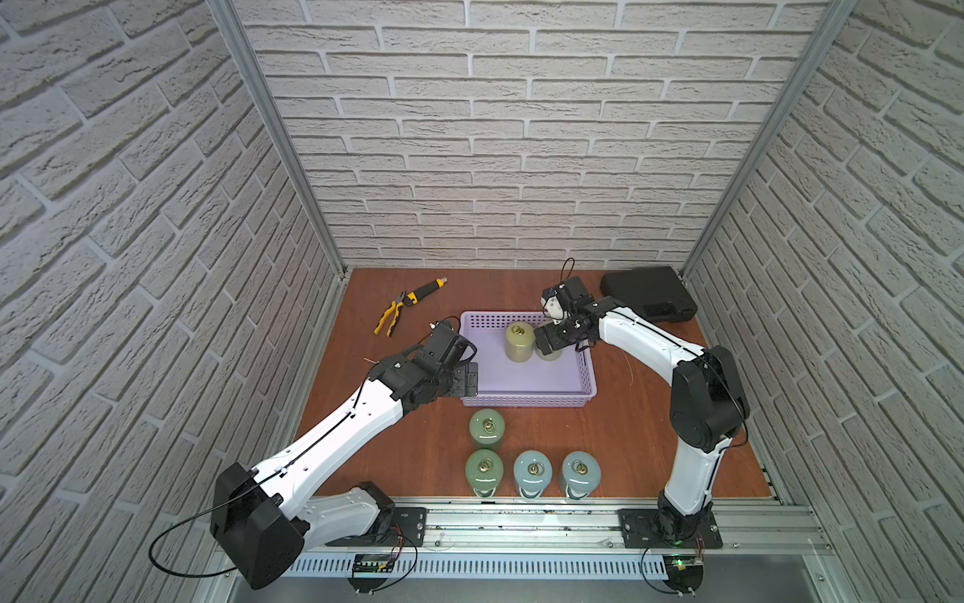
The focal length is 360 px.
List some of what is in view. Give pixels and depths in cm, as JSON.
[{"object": "yellow black pliers", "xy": [397, 303], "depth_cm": 111.4}, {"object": "yellow black utility knife", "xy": [412, 298], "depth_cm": 112.8}]
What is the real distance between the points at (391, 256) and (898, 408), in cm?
124.2
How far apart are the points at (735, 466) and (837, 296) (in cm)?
42.8
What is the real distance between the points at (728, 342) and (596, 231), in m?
0.500
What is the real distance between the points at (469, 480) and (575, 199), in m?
0.793
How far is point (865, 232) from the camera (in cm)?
66.0
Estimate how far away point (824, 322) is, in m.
0.745
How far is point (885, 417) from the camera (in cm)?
62.9
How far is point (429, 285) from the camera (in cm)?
116.9
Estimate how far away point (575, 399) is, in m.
0.881
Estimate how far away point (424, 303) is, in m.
1.144
